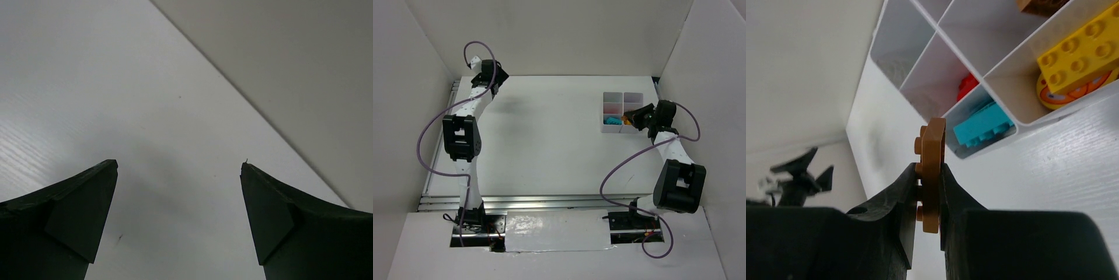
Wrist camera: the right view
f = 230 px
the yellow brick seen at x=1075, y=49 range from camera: 6.1 in.
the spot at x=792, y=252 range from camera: 1.2 in.
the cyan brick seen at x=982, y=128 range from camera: 8.5 in.
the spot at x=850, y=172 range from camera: 39.3 in.
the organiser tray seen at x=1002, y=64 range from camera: 6.5 in.
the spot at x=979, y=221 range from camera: 1.3 in.
